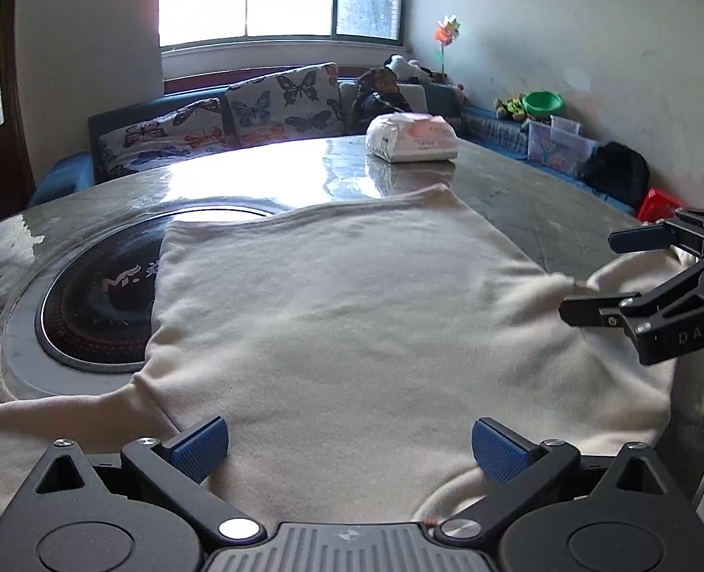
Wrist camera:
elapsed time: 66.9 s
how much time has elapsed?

66.9 s

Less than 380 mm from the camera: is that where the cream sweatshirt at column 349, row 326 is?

yes

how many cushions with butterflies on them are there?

two

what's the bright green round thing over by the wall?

a plastic basin or bowl

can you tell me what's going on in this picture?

a cream garment is spread out on a round table with gripper jaws in front of it and another gripper at the right, and there's a blue sofa by a window in the background.

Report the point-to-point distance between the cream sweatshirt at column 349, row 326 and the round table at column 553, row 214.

Just about 330 mm.

